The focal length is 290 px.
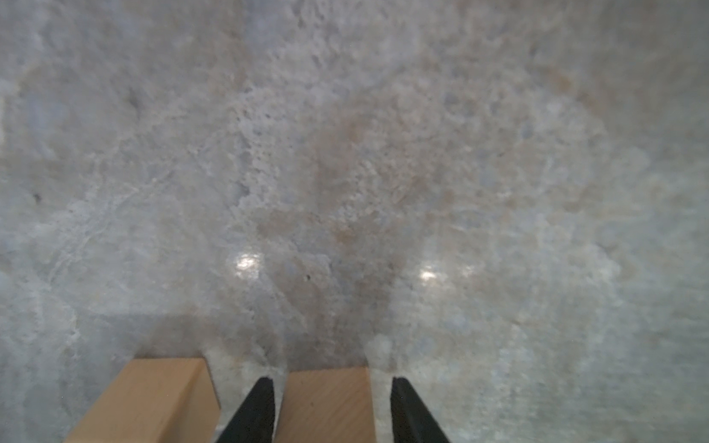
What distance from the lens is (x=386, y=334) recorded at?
9.6cm

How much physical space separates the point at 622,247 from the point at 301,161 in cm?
9.2

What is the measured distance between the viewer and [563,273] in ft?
0.286

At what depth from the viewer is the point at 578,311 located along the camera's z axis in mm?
92

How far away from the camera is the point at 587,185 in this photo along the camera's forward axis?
0.078 m

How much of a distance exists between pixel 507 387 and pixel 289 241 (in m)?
0.092

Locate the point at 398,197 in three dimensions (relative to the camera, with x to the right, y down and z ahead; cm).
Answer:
(1.2, -0.6, 7.9)

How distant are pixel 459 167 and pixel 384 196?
0.020 meters

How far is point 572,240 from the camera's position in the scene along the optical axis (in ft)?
0.273

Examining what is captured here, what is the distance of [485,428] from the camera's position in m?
0.113

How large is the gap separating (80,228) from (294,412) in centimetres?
8.3

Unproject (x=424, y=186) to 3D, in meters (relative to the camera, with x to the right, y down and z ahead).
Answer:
(0.018, -0.008, 0.078)

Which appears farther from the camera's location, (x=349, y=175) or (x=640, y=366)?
(x=640, y=366)

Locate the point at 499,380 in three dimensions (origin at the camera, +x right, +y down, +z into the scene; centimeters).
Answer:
(5.1, 5.3, 10.3)

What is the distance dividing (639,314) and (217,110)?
134 millimetres

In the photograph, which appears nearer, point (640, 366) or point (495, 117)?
point (495, 117)

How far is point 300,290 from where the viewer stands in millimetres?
90

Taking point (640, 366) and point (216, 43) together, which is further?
point (640, 366)

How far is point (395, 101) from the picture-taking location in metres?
0.070

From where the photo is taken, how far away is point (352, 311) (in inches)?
3.66

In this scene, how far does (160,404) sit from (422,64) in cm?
11.5
